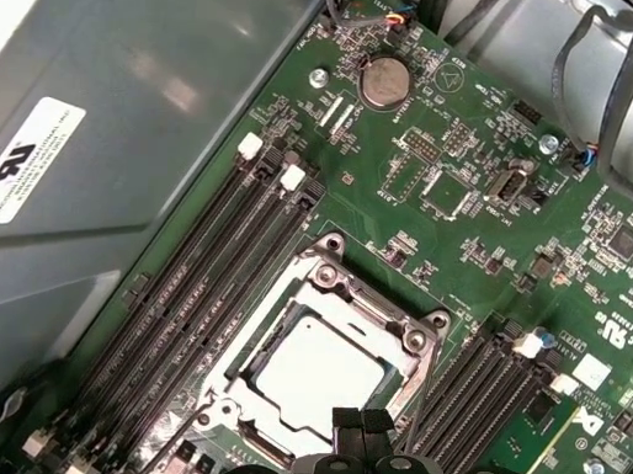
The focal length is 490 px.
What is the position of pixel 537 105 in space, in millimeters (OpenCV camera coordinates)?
(99, -59, 214)

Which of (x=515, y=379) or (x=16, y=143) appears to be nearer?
(x=16, y=143)

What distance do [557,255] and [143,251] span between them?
177 millimetres

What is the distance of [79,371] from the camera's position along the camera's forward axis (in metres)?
0.21

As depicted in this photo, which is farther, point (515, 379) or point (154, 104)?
point (515, 379)

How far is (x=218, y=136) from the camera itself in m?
0.20

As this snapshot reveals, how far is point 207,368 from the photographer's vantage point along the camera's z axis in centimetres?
21.0

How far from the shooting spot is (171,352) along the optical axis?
8.19 inches

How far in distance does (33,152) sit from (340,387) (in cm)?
14.7

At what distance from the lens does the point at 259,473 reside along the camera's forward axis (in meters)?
0.10

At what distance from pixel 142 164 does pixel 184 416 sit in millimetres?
116

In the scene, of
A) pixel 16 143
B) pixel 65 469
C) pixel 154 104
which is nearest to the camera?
pixel 16 143

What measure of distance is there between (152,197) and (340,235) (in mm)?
76

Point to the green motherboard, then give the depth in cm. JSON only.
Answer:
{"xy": [461, 241], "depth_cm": 20.5}

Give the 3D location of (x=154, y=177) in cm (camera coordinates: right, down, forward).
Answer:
(-5.6, -2.1, 17.0)

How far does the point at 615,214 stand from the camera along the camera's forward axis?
0.20 metres

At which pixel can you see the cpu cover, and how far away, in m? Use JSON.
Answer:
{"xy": [365, 297], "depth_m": 0.202}

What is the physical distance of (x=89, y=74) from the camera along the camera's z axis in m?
0.10

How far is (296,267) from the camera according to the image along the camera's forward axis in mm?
205
